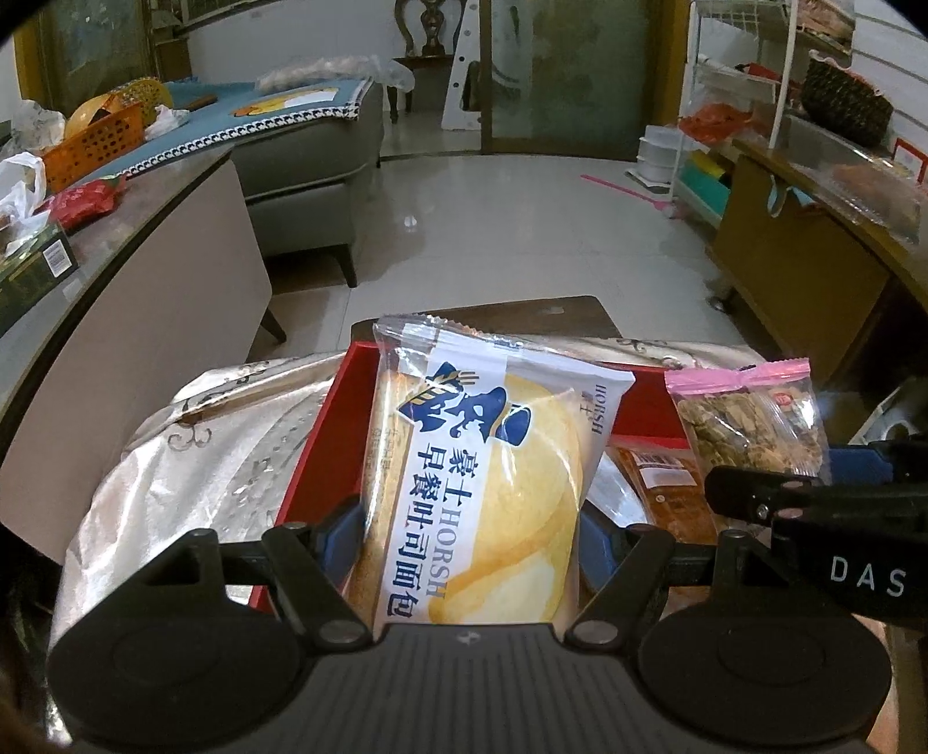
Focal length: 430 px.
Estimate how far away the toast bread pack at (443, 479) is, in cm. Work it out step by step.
Real size: about 7.3 cm
Edges: (364, 471), (585, 494)
Size in pixels = sqrt((585 - 364)^2 + (494 - 471)^2) = 222 px
Depth = focal length * real size / size in pixels = 430 * 7.3 / 222 = 14.1 cm
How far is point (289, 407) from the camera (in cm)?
32.0
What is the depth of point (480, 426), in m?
0.140
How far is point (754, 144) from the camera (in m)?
0.587
